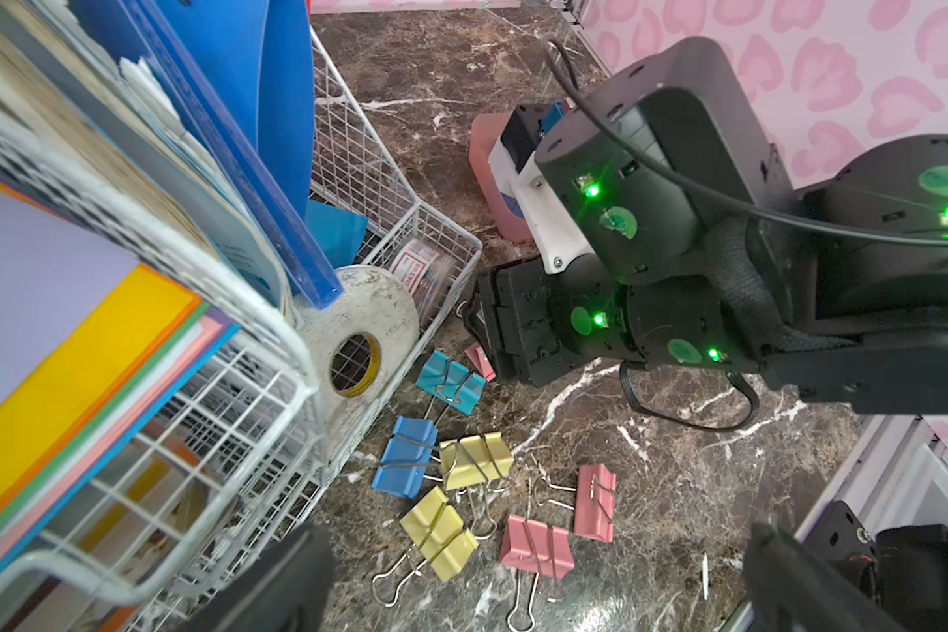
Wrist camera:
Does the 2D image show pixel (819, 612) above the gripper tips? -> No
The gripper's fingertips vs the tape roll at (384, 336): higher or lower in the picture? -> Lower
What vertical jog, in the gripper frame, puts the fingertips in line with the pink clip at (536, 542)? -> Down: 21.2 centimetres
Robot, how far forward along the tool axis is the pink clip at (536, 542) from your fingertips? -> 15.3 centimetres
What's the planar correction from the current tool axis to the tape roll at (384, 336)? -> Left: 10.6 centimetres; down: 7.1 centimetres
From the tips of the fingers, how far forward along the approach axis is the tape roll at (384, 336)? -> 19.7 centimetres
